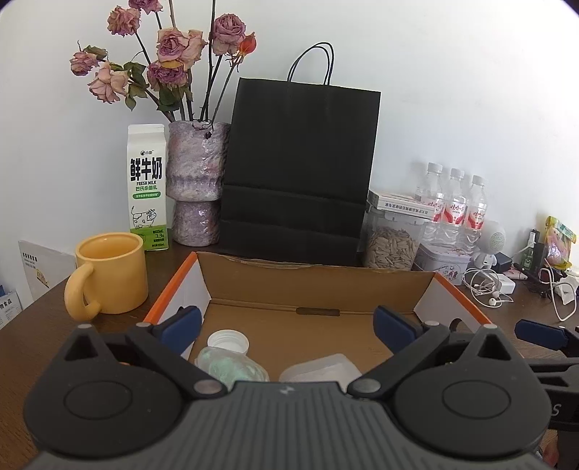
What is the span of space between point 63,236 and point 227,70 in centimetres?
72.3

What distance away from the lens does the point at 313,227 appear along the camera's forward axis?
0.478m

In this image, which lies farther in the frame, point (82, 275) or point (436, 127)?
point (436, 127)

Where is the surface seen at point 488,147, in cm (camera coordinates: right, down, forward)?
(48.8, -22.9, 49.6)

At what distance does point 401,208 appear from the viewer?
0.398 meters

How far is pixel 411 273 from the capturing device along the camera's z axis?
0.337 metres

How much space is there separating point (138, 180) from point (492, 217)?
0.799 metres

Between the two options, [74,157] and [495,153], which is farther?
[74,157]

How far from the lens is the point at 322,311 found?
348 mm

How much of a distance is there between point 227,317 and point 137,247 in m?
0.151

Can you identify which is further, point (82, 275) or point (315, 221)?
point (315, 221)

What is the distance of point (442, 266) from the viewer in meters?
0.458

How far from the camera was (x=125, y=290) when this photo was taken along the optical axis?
28.1cm

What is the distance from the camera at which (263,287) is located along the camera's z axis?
33.9 cm

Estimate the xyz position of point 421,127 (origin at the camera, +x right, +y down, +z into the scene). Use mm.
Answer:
(293, -250, 504)

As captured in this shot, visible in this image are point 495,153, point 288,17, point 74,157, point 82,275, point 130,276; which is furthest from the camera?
point 74,157

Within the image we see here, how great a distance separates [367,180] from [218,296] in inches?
11.89

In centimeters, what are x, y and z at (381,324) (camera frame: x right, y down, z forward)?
(4.6, 4.1, 12.4)

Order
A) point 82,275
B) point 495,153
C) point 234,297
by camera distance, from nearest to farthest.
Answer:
point 82,275
point 234,297
point 495,153

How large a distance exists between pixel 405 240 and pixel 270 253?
253 millimetres

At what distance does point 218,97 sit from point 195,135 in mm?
138

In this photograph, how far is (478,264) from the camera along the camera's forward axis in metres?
0.544

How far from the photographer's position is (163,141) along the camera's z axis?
414 millimetres
